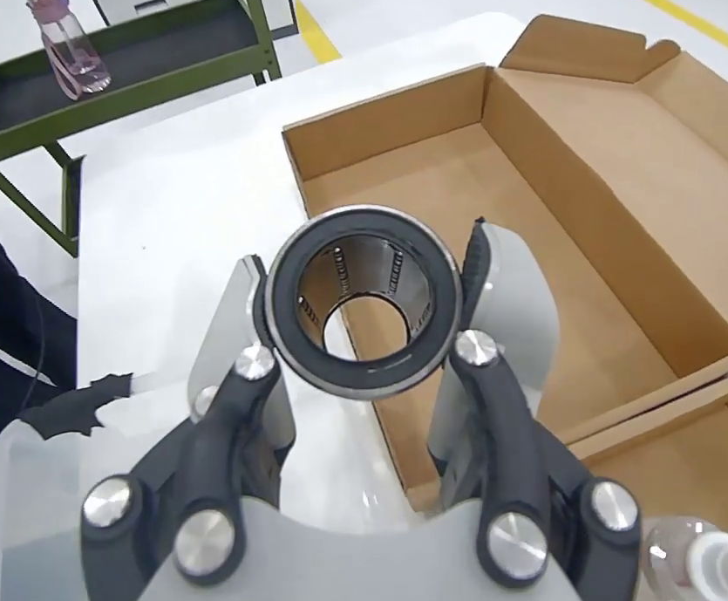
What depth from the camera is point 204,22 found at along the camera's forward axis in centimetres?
102.6

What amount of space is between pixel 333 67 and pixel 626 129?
1.174 ft

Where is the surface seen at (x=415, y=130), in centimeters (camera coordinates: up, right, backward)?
(17.1, 5.0, -40.8)

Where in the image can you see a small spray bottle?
(708, 573)

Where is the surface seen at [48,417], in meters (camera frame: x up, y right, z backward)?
(-0.065, -0.175, -0.238)

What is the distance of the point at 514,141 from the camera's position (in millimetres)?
376

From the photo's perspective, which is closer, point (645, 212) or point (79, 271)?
point (645, 212)

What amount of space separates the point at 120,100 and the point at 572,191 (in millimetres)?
920

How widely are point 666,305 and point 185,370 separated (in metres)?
0.361

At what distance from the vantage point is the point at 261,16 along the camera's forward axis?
824 mm

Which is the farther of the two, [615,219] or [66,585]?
[615,219]

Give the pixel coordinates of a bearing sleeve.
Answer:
(364, 303)

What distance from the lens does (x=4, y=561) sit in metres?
0.209

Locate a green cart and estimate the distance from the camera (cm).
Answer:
[98, 31], 98.8 cm

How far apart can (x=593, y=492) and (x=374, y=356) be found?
252mm

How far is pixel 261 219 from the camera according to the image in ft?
1.358

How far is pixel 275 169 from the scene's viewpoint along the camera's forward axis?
445 millimetres

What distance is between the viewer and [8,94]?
37.50 inches

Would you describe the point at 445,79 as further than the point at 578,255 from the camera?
Yes

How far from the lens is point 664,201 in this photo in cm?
28.8
